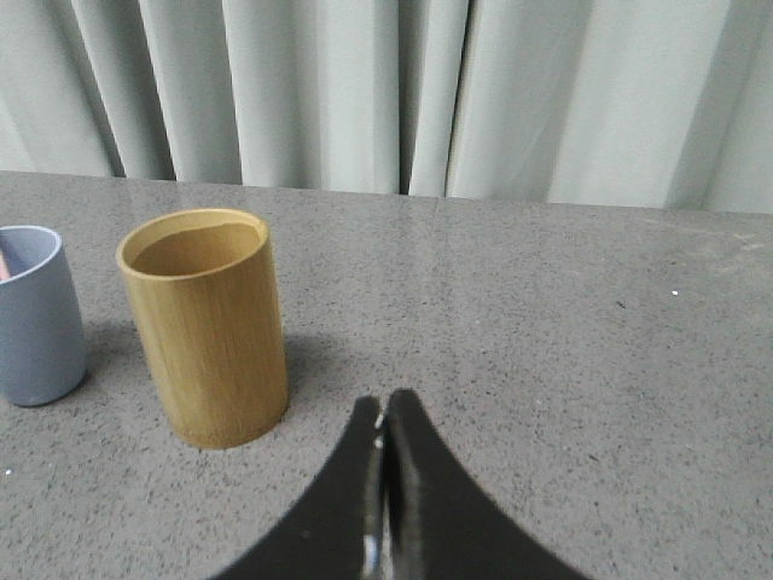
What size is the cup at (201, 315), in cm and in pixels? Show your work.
Real span: about 14.6 cm
Edge pixels: (188, 210), (219, 447)
Span in the image = sqrt((219 - 188)^2 + (447 - 210)^2) = 239 px
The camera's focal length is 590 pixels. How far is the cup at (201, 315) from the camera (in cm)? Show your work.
Distance = focal length * real span / span in the image = 590 * 14.6 / 239 = 36.0 cm
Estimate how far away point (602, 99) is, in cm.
61.7
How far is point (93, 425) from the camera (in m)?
0.39
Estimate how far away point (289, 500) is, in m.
0.34
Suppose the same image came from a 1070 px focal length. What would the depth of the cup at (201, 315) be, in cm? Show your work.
Distance = focal length * real span / span in the image = 1070 * 14.6 / 239 = 65.4 cm
